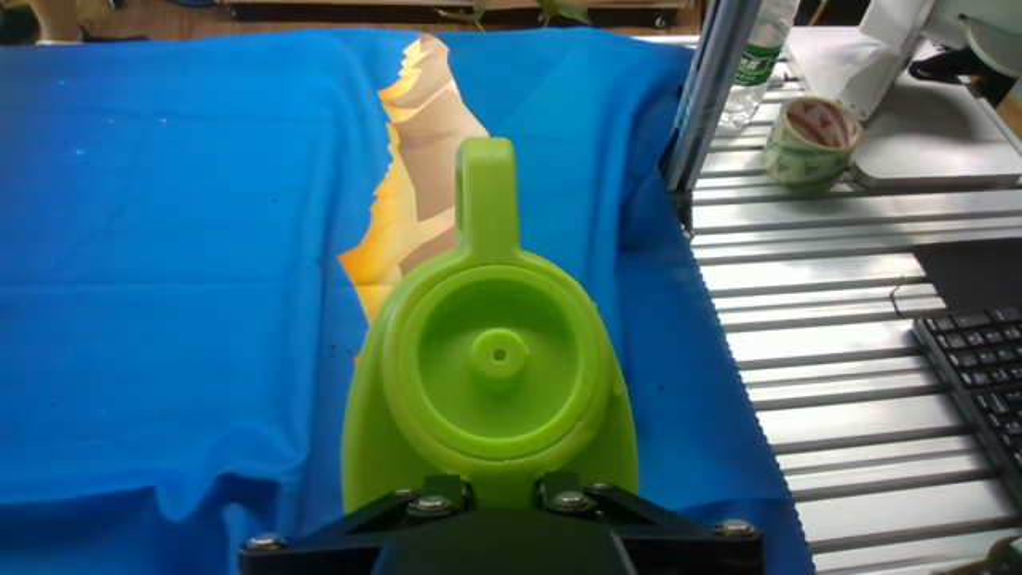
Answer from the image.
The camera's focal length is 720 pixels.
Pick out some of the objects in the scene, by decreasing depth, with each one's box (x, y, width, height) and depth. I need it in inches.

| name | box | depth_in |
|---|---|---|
| white monitor stand | [786, 27, 236, 160] | 33.1 |
| clear plastic bottle | [719, 0, 79, 129] | 32.2 |
| black keyboard | [913, 307, 109, 198] | 25.0 |
| blue printed cloth | [0, 30, 813, 545] | 24.3 |

